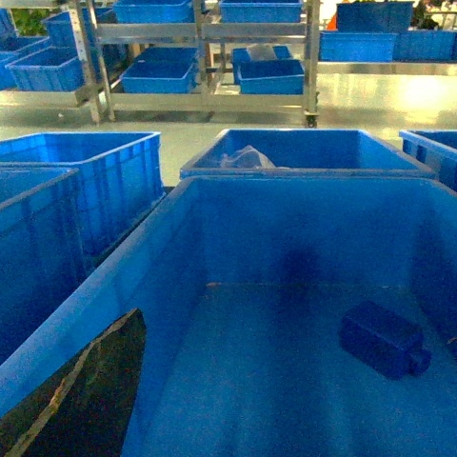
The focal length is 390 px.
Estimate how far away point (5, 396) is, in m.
0.16
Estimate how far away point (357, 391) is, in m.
0.37
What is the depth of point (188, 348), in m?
0.42
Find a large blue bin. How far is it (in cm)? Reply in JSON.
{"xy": [304, 151], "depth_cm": 96.2}
